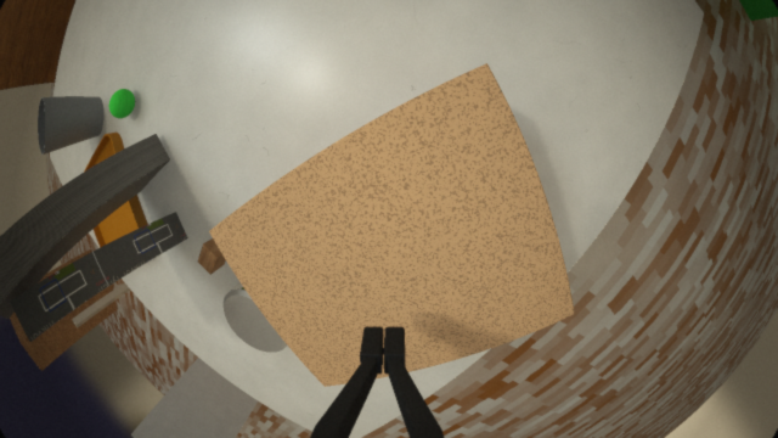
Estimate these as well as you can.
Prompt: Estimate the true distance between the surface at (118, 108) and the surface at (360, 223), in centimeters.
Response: About 35.4 cm

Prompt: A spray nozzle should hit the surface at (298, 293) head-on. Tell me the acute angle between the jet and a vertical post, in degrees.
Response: About 0 deg

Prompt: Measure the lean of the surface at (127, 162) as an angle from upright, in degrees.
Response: About 0 deg

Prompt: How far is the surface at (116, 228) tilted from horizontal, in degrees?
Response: About 0 deg

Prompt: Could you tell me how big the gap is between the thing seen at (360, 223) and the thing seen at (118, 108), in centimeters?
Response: About 24.8 cm

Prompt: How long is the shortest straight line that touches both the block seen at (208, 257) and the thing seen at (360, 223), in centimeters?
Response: About 7.6 cm

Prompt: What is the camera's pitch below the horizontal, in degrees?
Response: About 69 deg

